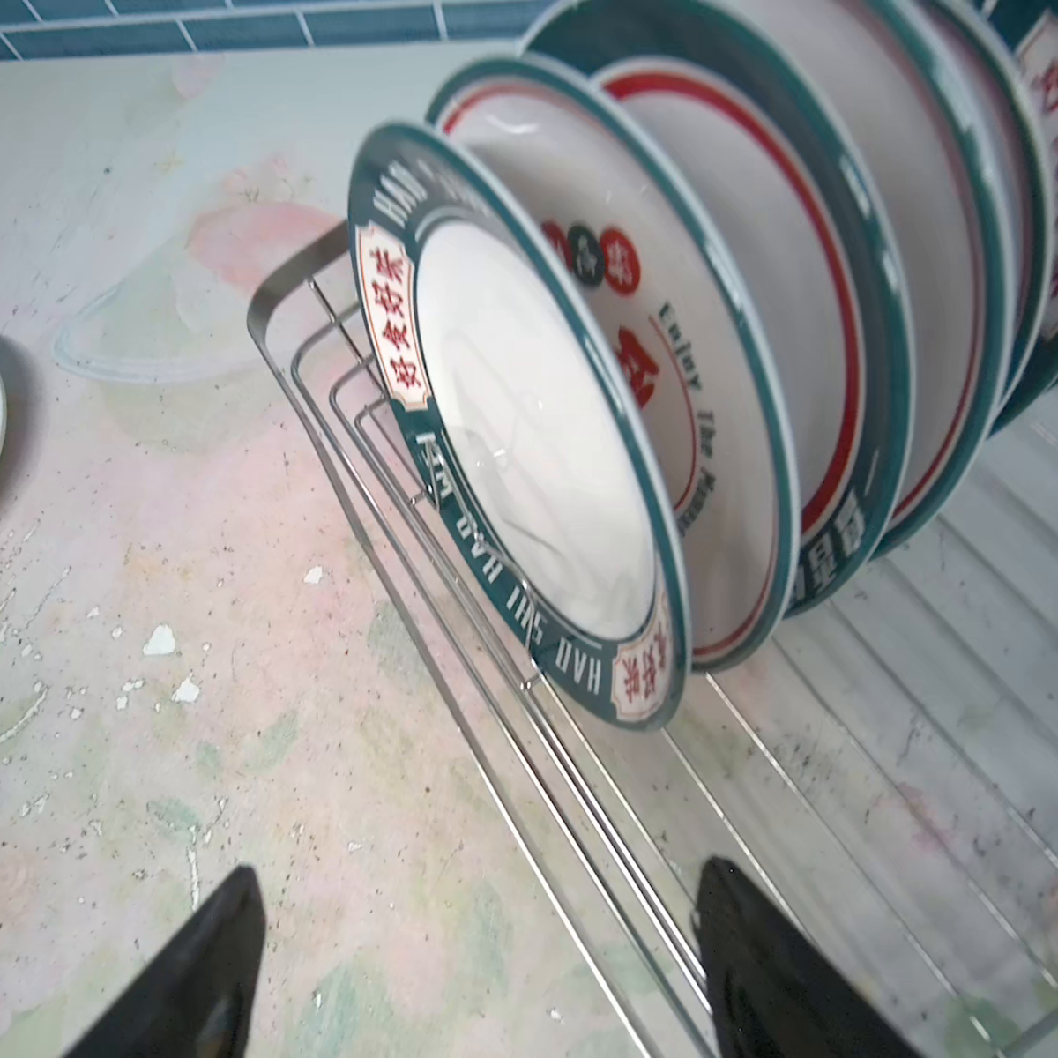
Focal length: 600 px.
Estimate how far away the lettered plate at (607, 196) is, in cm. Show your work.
Physical size ≈ 14.3 cm
Edge pixels: (518, 60), (785, 607)
Apparent size = √((785 - 518)² + (607 - 60)²) = 609 px
Depth = focal length · physical size / apparent size = 600 · 14.3 / 609 = 14.1 cm
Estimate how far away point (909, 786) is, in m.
0.256
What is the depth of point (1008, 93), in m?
0.151
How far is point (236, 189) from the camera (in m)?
0.453
